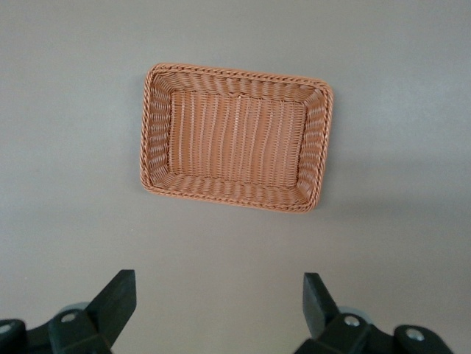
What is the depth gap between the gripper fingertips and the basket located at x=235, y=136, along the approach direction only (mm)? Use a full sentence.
The basket located at x=235, y=136 lies ahead of the gripper tips, along the gripper axis, by 431 mm.
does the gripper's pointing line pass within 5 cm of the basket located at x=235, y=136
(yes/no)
No
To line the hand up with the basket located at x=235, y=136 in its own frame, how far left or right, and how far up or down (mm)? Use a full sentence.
To line the gripper up with the basket located at x=235, y=136 in its own frame, it should move 6 mm right and 115 mm up.
